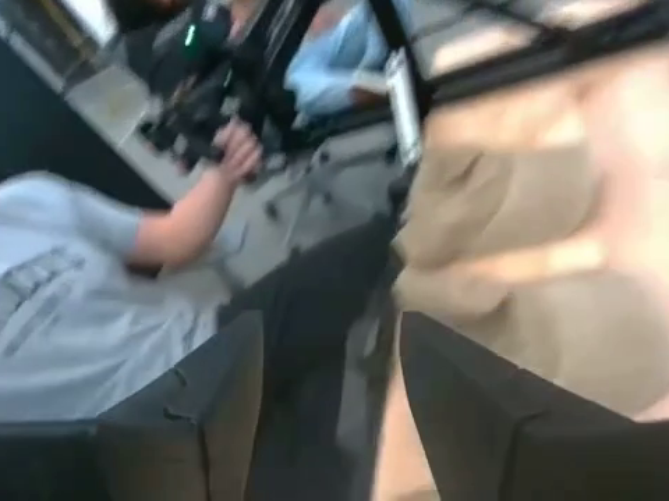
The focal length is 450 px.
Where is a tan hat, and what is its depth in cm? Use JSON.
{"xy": [496, 201], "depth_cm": 47.4}
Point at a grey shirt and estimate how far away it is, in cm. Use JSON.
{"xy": [16, 336], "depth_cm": 73.1}
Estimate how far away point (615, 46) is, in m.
0.568
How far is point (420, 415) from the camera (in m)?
0.094
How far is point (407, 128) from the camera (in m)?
0.650
